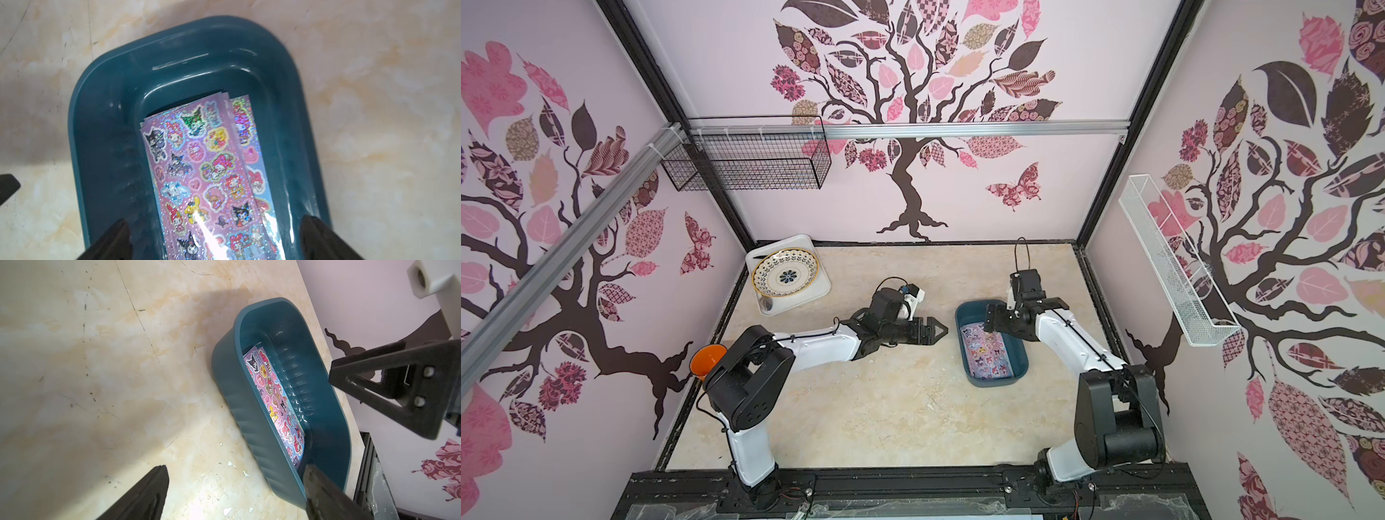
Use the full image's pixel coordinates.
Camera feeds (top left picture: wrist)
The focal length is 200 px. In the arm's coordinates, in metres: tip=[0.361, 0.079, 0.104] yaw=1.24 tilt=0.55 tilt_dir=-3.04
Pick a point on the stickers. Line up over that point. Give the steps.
Stickers: pixel (210, 184)
Where the gripper would land: (240, 181)
Gap right in the picture: about -0.026 m
Gap up in the picture: about -0.004 m
Picture right, in the arm's axes = (cos(yaw), sin(yaw)) = (cos(1.24), sin(1.24)) = (0.325, 0.946)
Picture up, in the arm's axes = (-sin(yaw), cos(yaw)) = (-0.946, 0.325)
Move = gap right * picture right + gap up * picture up = -0.026 * (0.325, 0.946) + (-0.004) * (-0.946, 0.325) = (-0.005, -0.026) m
New position = tip + move = (0.361, 0.079) + (-0.005, -0.026) = (0.356, 0.053) m
Length of the move = sqrt((-0.005)^2 + (-0.026)^2) = 0.026 m
Lined up already (within 0.02 m)? 0.026 >= 0.02, so no
